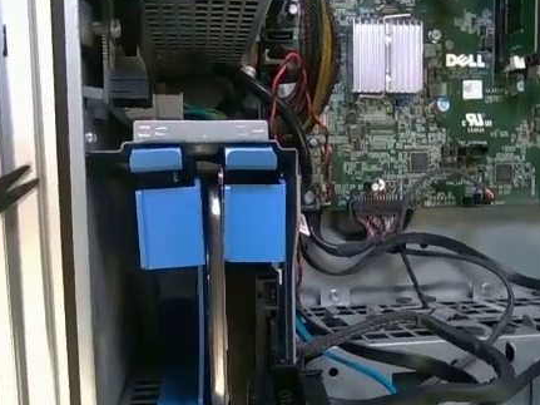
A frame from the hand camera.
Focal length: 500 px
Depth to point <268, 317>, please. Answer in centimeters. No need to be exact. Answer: about 17 centimeters
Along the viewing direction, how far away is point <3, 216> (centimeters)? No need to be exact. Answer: about 29 centimeters
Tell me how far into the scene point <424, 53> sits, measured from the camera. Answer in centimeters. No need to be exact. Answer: about 32 centimeters
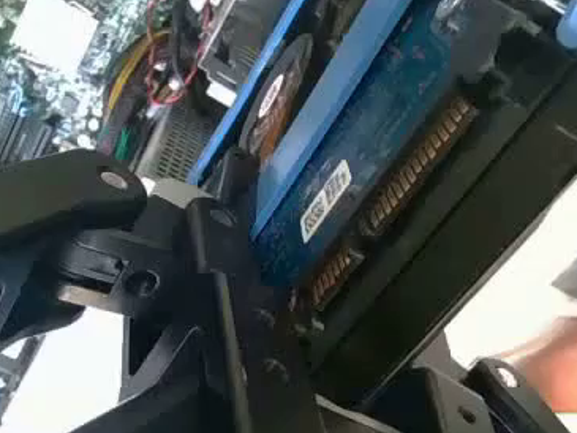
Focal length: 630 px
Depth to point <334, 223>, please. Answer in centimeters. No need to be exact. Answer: about 11 centimeters
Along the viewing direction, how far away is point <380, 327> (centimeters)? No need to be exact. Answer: about 11 centimeters
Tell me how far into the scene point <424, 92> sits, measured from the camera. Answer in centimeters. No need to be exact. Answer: about 10 centimeters
